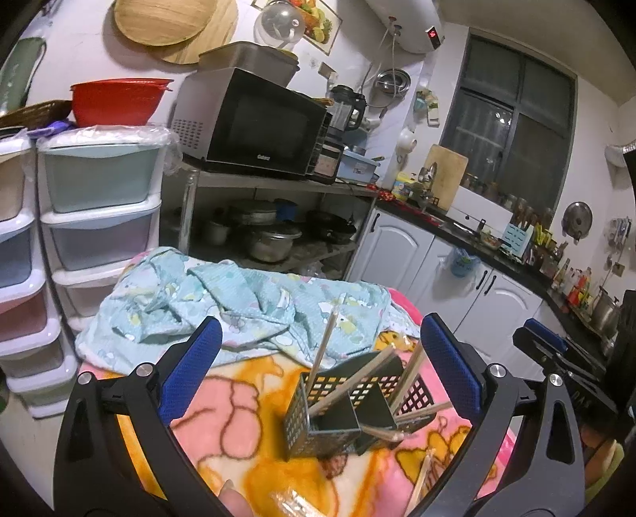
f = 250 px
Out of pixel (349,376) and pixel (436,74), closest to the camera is pixel (349,376).
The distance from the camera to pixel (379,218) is 149.7 centimetres.
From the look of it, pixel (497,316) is 114.7 centimetres from the camera.
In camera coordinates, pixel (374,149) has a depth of 168.2 centimetres.
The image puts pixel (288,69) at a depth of 57.3 centimetres.
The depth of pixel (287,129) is 68.0 centimetres.
